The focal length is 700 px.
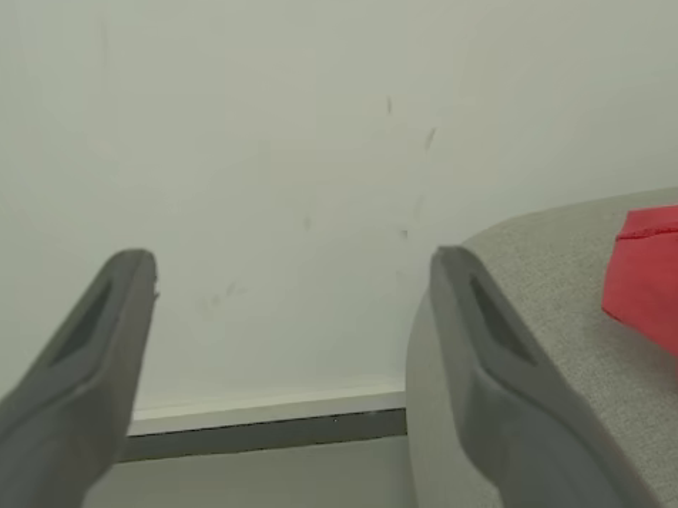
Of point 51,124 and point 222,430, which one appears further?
point 222,430

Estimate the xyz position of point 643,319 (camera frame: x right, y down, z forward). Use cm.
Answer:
(13.3, 2.9, 30.8)

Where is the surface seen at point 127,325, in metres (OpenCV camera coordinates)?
(-0.029, 0.010, 0.093)

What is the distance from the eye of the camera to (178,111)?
59.7cm

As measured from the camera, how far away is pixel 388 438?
2.536 feet

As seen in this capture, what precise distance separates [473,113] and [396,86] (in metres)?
0.07

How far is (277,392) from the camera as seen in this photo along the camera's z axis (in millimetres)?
740

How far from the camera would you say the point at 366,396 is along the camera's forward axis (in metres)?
0.73

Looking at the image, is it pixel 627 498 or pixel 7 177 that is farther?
pixel 7 177

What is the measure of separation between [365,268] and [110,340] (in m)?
0.58

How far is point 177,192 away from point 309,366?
22.8 cm

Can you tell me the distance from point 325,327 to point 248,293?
3.35 inches

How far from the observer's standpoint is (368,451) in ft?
2.50

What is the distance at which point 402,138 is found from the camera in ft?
1.99

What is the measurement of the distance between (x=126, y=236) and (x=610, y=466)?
62.8 centimetres

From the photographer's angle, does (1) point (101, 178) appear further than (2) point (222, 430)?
No

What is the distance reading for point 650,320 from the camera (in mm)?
303

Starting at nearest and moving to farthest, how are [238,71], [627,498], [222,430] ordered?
[627,498] < [238,71] < [222,430]

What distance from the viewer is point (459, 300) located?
9.8 cm

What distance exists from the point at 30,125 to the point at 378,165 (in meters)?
0.31

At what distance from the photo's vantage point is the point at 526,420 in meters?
0.08

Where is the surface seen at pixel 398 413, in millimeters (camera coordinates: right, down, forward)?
(62, 168, 734)

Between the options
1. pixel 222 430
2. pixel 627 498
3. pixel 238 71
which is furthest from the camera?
pixel 222 430
